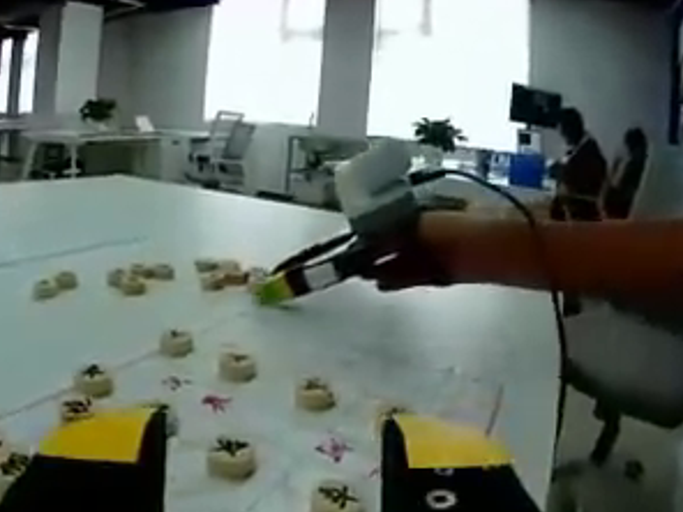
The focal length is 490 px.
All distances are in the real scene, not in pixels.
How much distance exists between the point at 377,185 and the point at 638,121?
14.744 ft

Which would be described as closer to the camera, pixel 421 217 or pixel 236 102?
pixel 421 217

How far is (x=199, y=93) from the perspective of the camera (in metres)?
5.791

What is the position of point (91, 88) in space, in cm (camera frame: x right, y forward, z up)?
(-344.1, 581.8, 228.6)

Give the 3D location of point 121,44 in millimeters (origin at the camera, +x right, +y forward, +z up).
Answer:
(-3183, 6125, 3077)

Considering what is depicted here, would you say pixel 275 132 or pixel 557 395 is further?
pixel 275 132

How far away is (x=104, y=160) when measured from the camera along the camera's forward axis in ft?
13.039

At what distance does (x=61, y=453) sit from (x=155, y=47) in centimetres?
702.3

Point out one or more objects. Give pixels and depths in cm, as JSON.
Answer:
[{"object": "chessboard", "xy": [259, 487], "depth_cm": 23.4}]

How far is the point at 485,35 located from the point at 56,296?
15.562 ft

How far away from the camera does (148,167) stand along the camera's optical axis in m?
4.152

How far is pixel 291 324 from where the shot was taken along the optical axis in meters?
0.453

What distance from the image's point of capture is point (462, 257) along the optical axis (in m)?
0.436

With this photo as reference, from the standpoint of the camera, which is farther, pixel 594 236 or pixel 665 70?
pixel 665 70

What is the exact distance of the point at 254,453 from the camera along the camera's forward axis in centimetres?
25.1

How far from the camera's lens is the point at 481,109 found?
14.499 ft

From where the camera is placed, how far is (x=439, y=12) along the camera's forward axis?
441.9 centimetres

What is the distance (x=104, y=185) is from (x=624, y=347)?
4.186 feet
